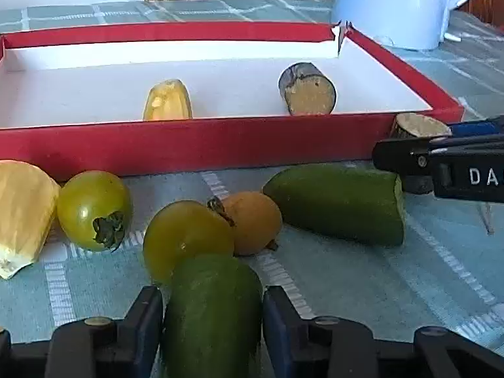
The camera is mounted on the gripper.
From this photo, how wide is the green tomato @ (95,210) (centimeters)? 3.2 centimeters
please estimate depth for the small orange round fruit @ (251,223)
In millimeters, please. 209 millimeters
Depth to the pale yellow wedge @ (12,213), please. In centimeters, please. 18.5 centimeters
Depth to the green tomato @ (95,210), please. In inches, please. 7.7 inches
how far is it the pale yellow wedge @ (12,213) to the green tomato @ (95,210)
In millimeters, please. 34 millimeters
